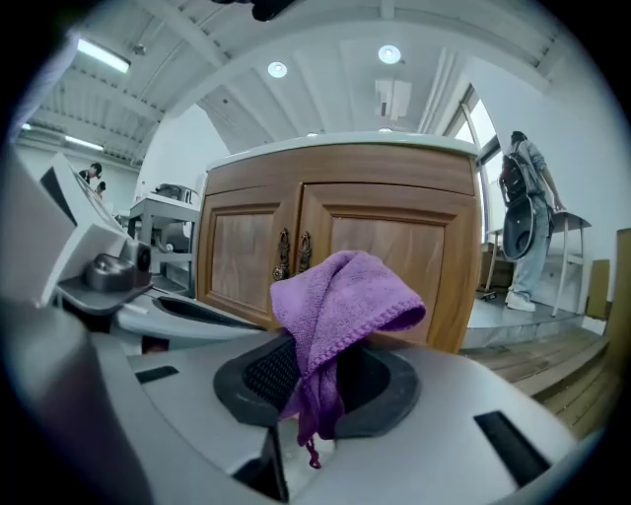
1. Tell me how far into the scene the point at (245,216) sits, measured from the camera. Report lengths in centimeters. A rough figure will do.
From the lens, the point at (245,216) is about 28 cm away.
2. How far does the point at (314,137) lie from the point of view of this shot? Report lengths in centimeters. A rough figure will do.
The camera sees the point at (314,137) at a depth of 23 cm.
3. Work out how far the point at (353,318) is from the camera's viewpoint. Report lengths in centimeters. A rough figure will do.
From where the picture was taken, the point at (353,318) is about 8 cm away.
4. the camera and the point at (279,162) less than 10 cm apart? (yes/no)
No.
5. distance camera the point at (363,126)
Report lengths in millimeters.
The depth of the point at (363,126) is 4416 mm.
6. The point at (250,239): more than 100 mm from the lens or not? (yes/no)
Yes.
